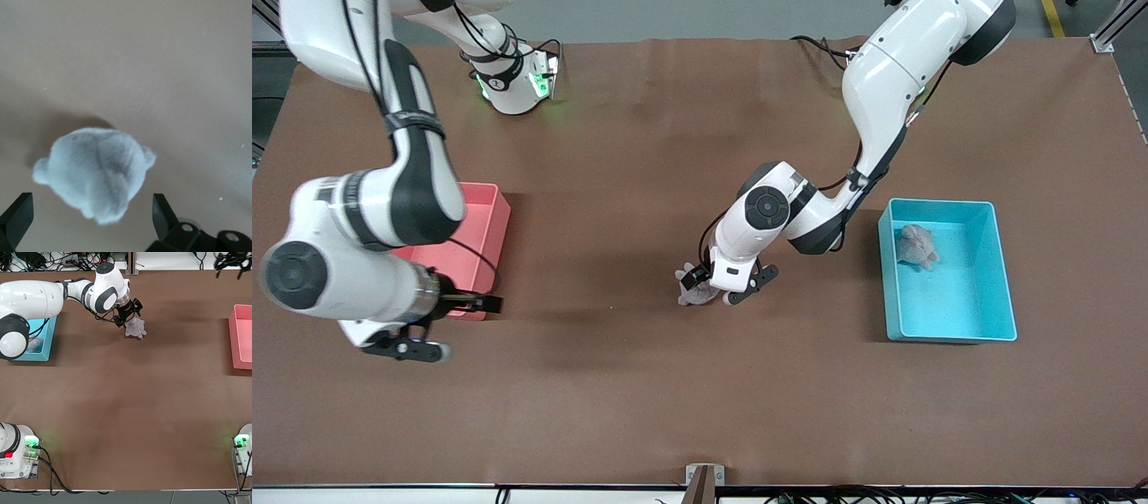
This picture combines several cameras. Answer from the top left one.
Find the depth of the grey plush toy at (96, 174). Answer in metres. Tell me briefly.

Estimated at 0.154 meters.

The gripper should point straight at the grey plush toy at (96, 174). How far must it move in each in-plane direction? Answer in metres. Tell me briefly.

It needs 0.003 meters right and 0.028 meters up.

